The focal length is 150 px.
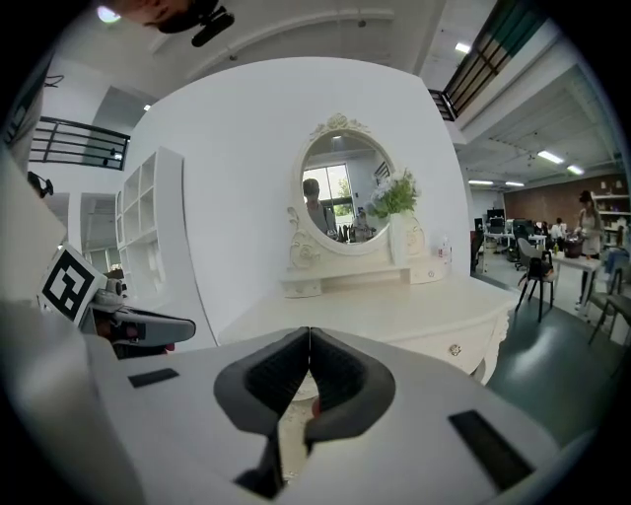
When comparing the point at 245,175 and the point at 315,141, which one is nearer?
the point at 315,141

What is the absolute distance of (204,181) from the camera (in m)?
0.823

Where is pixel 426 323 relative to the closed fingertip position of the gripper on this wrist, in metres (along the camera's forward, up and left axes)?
(0.208, -0.121, -0.306)

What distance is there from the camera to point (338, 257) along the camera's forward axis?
706mm

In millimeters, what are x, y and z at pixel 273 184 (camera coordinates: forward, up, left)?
(733, 377, 201)

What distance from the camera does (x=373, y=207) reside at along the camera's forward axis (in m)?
0.629

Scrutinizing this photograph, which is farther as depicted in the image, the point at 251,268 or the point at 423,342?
the point at 251,268

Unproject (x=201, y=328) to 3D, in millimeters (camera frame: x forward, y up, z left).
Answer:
(944, -568, 858)

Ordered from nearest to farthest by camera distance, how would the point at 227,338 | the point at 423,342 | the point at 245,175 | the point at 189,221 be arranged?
1. the point at 423,342
2. the point at 227,338
3. the point at 245,175
4. the point at 189,221

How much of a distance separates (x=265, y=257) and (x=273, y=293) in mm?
197

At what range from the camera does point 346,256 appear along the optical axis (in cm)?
69.9

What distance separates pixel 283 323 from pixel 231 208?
72.1 centimetres

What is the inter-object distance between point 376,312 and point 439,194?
0.688 metres

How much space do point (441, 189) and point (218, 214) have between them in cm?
127.4

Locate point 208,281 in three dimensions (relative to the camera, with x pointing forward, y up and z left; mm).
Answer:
(913, -177, 716)

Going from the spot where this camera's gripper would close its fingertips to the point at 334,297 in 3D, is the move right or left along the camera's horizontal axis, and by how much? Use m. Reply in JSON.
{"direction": "right", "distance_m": 0.101}

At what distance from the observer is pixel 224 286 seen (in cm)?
88.7

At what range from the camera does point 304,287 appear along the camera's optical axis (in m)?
0.626

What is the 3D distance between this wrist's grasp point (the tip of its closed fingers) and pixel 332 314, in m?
0.386

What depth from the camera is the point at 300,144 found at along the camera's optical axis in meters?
0.675

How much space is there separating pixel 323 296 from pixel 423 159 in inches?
33.58

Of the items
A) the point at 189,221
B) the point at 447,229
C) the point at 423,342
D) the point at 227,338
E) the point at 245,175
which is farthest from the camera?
the point at 189,221

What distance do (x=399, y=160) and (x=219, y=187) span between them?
1034 millimetres

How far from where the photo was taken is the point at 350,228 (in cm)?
70.4

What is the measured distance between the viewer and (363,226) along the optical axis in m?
0.691

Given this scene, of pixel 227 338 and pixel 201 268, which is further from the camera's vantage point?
pixel 201 268

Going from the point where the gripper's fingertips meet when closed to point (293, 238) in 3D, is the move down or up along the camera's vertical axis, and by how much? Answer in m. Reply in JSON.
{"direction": "up", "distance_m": 0.142}
